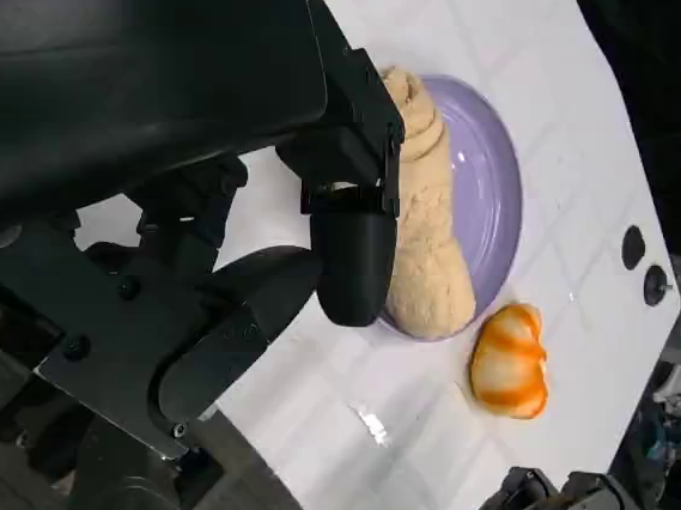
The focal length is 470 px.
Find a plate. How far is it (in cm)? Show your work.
Pixel: (488, 186)
Opposite edges: (462, 82), (503, 284)
Span in the image = √((503 - 462)² + (284 - 82)²) = 206 px
Real span ≈ 16.9 cm
Distance = focal length × real span / span in the image = 470 × 16.9 / 206 = 38.6 cm
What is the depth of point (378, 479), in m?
0.358
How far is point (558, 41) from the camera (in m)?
0.460
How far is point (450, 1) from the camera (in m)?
0.371
